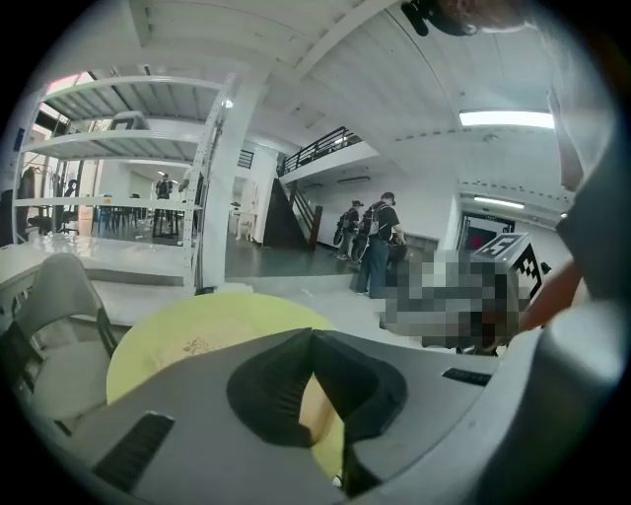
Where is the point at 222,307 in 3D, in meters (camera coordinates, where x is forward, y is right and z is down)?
(0.427, -0.307, 0.188)

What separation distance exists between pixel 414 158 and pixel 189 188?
361.1 cm

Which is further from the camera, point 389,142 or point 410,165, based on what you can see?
point 410,165

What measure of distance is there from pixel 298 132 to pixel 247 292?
7597 millimetres

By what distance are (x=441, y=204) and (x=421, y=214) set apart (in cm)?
49.1

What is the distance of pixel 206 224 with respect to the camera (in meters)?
1.148

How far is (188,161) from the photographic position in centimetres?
100.1

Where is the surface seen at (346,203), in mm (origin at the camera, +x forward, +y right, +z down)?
(4695, 1024, -1539)

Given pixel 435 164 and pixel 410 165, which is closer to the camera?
pixel 435 164

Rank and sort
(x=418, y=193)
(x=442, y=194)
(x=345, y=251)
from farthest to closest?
(x=345, y=251) > (x=418, y=193) > (x=442, y=194)

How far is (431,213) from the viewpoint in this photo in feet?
8.984

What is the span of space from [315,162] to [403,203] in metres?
2.945

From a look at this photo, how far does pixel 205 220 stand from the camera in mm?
1135

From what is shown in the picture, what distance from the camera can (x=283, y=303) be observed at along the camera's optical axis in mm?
554

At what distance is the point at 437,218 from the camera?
104.14 inches

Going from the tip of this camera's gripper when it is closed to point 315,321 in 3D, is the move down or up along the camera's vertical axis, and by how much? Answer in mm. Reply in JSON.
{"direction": "down", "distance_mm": 191}

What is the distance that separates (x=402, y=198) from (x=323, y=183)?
10.643 ft

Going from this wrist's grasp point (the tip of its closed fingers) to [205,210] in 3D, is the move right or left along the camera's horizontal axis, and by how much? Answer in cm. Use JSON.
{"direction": "left", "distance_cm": 97.8}

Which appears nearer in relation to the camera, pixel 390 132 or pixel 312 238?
pixel 390 132

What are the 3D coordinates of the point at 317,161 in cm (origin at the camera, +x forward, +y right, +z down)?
(419.8, 8.2, -276.9)

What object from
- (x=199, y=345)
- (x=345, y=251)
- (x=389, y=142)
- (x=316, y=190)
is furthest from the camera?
(x=316, y=190)

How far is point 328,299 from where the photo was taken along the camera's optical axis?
2.170 metres

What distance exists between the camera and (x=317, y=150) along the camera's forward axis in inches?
179.55

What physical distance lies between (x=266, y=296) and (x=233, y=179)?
116.5cm

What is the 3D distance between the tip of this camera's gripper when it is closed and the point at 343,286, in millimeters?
2613

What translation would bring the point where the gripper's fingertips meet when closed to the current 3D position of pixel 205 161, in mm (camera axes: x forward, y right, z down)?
(844, -916, -793)

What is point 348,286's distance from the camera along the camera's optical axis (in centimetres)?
269.4
